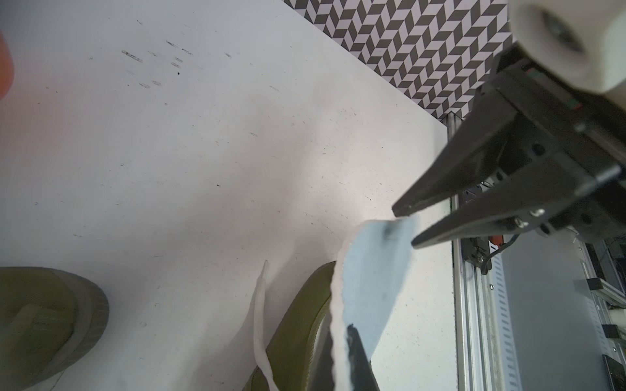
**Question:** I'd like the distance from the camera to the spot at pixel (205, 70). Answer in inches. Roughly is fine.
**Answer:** 12

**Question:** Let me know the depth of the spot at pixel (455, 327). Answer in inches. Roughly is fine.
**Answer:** 14

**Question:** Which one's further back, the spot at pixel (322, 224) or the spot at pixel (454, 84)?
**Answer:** spot at pixel (454, 84)

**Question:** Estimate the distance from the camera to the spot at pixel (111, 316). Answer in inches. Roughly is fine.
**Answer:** 7

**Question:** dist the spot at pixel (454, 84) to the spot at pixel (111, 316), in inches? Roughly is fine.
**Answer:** 27

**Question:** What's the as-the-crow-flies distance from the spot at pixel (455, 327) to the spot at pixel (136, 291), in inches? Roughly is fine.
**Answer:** 17

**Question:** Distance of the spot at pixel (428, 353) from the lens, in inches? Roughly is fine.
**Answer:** 12

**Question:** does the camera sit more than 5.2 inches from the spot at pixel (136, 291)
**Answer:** Yes

